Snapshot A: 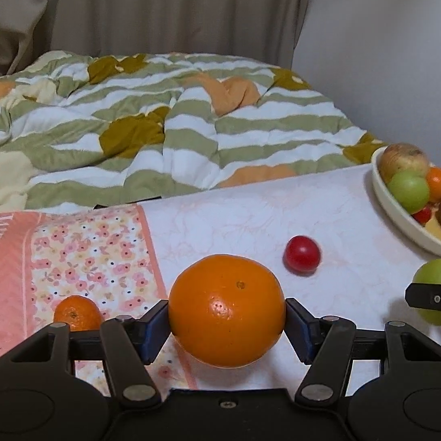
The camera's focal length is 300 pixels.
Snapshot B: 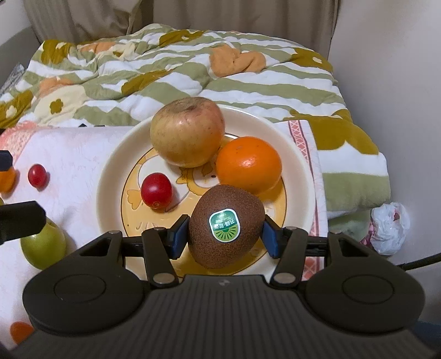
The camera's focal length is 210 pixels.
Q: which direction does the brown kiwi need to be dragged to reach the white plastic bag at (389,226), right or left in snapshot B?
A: Right.
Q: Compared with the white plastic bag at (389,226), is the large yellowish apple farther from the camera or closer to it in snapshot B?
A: Closer.
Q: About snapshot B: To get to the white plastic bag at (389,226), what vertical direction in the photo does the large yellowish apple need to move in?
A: Down.
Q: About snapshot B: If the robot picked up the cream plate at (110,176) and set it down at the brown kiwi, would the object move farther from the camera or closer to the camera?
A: Closer.
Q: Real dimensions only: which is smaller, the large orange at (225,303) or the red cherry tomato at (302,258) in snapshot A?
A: The red cherry tomato.
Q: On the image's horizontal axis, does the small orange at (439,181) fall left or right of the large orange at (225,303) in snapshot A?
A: Right.
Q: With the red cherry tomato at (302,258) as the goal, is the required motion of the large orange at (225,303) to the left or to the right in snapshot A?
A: Right.
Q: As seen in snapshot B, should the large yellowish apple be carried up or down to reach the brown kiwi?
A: Down.
